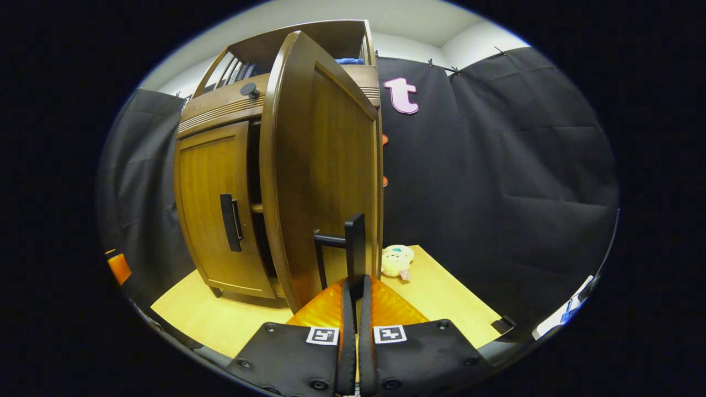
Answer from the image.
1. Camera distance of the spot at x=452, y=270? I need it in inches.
~38.7 in.
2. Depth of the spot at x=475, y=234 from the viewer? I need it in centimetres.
~84.5 cm.
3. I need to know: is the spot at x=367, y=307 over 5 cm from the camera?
Yes.
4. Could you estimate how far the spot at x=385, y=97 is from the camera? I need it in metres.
~0.838 m.
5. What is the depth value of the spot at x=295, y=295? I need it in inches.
~5.0 in.
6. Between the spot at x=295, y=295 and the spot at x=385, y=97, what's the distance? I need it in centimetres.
~108.0 cm.
